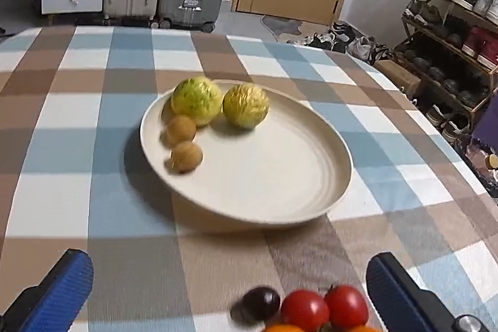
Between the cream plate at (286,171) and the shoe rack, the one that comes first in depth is the cream plate.
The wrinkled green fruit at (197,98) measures 54 mm across.
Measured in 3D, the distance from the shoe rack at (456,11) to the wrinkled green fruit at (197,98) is 2059 mm.
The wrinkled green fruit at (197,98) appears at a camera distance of 343 mm.
